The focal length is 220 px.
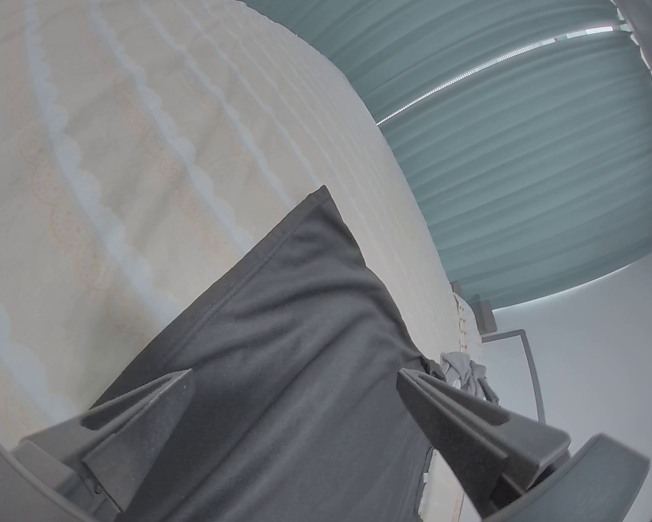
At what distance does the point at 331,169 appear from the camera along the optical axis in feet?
1.08

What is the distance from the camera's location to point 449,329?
0.88m

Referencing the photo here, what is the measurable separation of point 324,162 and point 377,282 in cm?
19.2

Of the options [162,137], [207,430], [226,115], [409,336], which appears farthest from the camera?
[409,336]

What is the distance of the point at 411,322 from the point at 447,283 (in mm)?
1002

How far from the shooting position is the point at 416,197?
1.49 m

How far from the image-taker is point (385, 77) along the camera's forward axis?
3.763ft

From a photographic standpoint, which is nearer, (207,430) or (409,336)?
(207,430)

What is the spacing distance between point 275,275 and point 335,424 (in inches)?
5.60

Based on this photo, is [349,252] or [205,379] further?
[349,252]

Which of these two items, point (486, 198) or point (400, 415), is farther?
point (486, 198)

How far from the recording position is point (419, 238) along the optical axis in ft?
2.77

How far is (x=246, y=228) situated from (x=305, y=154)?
16.8 cm

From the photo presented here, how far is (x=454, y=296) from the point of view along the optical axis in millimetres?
1409

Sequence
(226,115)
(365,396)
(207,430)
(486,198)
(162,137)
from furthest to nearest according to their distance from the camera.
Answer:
(486,198) → (365,396) → (226,115) → (162,137) → (207,430)

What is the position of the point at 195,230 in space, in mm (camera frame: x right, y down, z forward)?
(-84, -21, 126)

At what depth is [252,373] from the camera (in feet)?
0.41

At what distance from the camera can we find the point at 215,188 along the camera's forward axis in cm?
14.8

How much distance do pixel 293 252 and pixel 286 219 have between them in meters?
0.03

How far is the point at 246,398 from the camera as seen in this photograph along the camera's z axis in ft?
0.37

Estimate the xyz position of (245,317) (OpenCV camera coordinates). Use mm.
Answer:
(-52, 37, 135)

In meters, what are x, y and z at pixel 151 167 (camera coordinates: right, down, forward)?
(-0.111, -0.063, 0.109)

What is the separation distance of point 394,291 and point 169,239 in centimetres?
36.2
